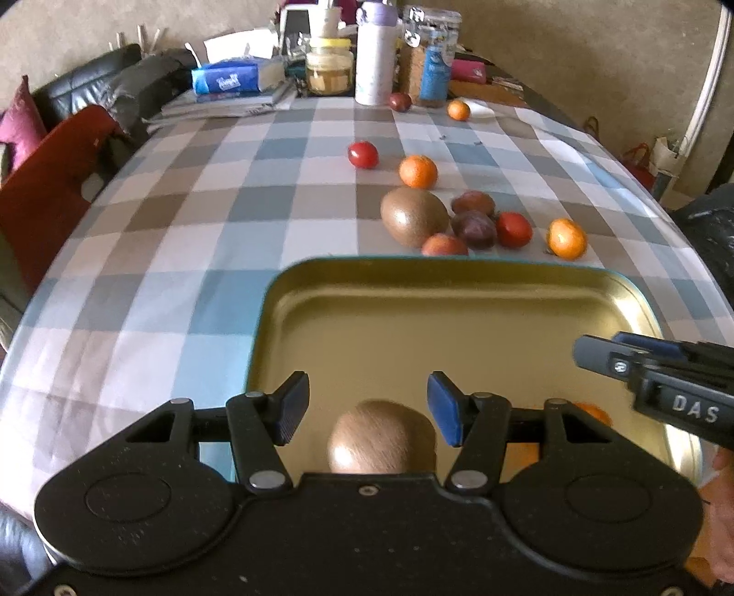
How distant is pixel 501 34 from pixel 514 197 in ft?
5.147

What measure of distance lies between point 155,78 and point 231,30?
825mm

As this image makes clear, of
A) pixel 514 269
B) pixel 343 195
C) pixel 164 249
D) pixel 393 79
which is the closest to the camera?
pixel 514 269

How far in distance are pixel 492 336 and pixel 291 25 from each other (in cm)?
98.1

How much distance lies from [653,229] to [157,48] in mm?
2107

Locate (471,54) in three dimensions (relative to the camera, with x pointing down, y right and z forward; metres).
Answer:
(-0.958, 0.397, 1.049)

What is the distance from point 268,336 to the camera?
22.3 centimetres

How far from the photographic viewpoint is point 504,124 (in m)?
0.530

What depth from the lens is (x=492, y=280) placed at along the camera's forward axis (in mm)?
262

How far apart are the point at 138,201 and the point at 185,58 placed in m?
0.851

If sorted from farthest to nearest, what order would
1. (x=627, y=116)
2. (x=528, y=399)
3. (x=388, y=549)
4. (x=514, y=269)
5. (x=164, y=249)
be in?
(x=627, y=116), (x=164, y=249), (x=514, y=269), (x=528, y=399), (x=388, y=549)

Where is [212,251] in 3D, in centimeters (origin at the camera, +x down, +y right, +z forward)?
(-4.3, -14.3, 28.6)

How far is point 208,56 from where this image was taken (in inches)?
20.74

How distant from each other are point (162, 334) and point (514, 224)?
315 mm

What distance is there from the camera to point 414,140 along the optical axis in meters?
0.447

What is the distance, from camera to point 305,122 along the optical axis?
477 mm

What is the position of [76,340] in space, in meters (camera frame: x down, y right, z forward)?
(0.036, -0.254, 0.213)

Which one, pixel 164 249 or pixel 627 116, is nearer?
pixel 164 249

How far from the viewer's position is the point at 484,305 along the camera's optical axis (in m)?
0.260

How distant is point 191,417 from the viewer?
82 mm

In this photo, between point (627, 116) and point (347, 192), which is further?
point (627, 116)

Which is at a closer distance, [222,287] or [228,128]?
[222,287]

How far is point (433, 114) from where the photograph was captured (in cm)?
52.8
